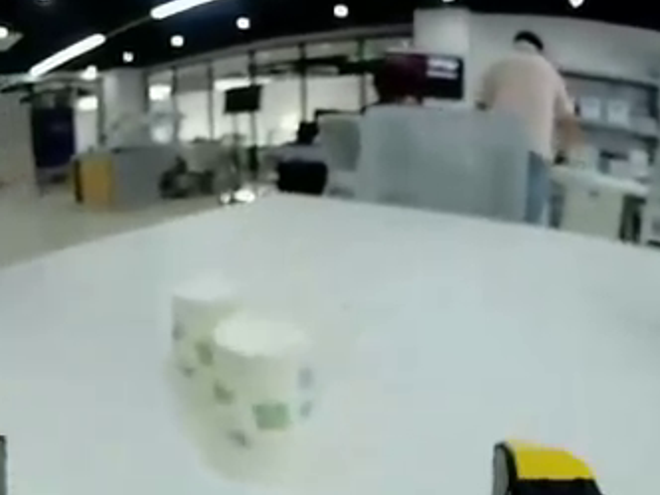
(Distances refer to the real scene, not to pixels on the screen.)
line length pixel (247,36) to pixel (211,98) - 3.5ft
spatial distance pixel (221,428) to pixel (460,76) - 10.1ft
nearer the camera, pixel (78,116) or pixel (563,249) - pixel (563,249)
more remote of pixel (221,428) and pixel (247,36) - pixel (247,36)
